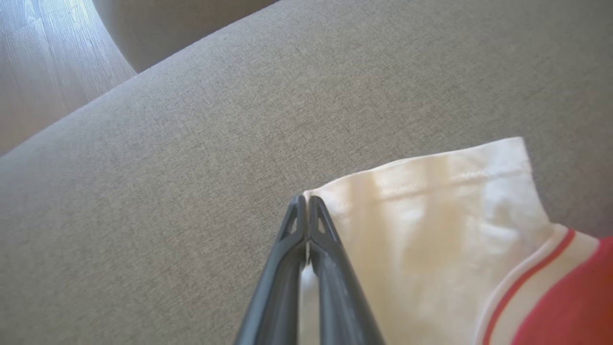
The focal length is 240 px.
Operator: point 464,325 further from lens than point 206,30
Robot: No.
Operator: What distance is point 254,265 from the camera at?
Robot: Point 254,265 sits about 0.120 m away.
Operator: Find the depth of point 206,218.
Robot: It's roughly 0.129 m from the lens.
Operator: Please tell me the depth of point 390,323 as seen from the camera.
Robot: Looks like 0.113 m.
Operator: How much distance lies between point 206,30 and point 413,68, point to point?
Robot: Around 0.250 m.
Operator: At what distance from the camera does point 216,197 appear?
Robot: I'd estimate 0.132 m.
